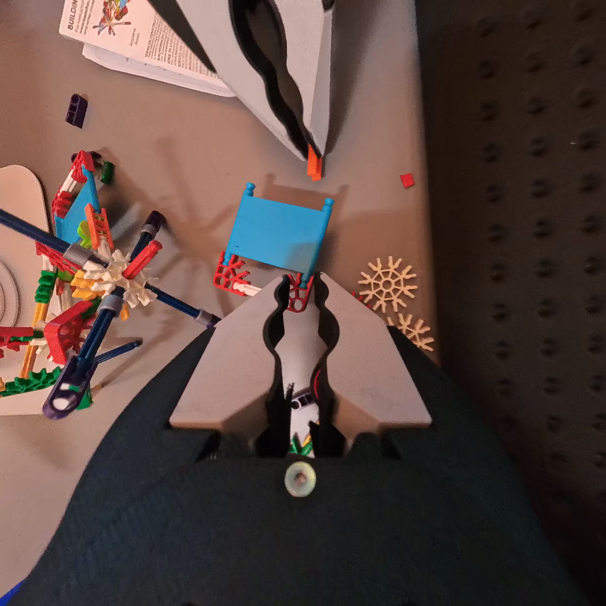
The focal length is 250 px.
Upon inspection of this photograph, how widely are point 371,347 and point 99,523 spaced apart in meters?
0.08

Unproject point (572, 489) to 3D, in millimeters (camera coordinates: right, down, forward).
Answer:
(151, 105, 143)

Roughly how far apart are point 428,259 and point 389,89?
115 mm

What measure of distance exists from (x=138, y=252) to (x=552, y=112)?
9.81 inches

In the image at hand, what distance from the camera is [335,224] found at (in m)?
0.18

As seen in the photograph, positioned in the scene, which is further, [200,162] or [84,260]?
[200,162]

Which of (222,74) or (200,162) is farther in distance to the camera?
(200,162)

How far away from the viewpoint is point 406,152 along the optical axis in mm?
168

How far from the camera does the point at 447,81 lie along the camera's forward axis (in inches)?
5.68

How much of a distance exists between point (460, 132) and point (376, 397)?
6.25 inches

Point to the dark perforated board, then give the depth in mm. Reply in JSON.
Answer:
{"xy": [524, 229], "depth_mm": 140}

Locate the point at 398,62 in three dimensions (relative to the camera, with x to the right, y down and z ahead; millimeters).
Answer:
(62, -156, 165)

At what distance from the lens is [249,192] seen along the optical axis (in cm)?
16.0

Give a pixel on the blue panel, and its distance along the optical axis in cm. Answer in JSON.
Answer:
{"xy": [278, 233], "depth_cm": 15.2}

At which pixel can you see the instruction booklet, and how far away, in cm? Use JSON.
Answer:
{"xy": [137, 42], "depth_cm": 18.3}

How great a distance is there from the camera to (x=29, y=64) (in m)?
0.22

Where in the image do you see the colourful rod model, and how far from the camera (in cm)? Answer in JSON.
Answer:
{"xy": [98, 278], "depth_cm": 14.1}

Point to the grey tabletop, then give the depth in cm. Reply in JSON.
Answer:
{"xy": [196, 137], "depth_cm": 19.6}

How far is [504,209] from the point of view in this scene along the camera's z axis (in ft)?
0.46

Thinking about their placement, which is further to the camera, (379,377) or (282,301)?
(282,301)

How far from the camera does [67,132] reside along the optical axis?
21.8 centimetres

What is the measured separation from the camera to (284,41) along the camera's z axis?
0.12 metres

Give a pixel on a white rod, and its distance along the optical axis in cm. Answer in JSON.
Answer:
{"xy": [247, 288], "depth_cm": 15.9}
